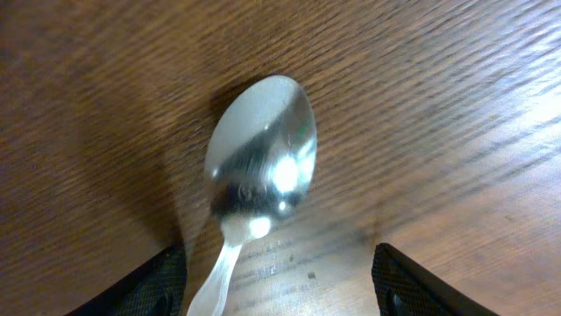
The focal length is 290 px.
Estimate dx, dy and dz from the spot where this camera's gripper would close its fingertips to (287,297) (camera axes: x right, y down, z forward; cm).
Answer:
(0.3, 1.9, 1.2)

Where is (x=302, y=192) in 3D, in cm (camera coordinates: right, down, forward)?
(0.6, 0.9, 8.0)

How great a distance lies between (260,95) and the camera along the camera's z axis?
0.238ft

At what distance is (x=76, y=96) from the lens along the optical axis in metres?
0.07

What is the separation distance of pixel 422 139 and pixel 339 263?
51mm

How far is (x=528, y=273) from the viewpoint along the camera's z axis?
10.7 cm

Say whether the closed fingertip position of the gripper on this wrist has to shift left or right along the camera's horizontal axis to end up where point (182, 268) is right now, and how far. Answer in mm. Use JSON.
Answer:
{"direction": "left", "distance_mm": 32}

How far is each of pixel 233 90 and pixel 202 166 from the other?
25 mm

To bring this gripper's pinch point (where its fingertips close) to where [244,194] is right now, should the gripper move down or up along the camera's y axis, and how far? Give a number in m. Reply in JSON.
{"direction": "up", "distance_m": 0.024}

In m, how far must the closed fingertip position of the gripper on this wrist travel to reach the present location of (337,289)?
0.03

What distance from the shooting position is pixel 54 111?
76 millimetres

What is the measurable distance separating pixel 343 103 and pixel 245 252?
5.9cm

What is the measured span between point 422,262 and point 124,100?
11.1 cm

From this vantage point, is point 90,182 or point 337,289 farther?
point 337,289

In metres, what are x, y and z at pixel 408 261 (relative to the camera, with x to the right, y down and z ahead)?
(0.035, 0.028, 0.077)

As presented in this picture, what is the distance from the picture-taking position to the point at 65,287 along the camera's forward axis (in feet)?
0.33

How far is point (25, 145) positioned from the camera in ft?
0.26

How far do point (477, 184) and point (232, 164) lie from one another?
77mm

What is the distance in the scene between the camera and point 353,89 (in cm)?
7.7

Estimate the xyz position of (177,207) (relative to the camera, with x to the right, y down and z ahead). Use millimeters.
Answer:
(-33, 15, 90)

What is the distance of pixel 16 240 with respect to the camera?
3.65 inches

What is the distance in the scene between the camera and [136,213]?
9.0 cm

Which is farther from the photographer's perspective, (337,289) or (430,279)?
(337,289)
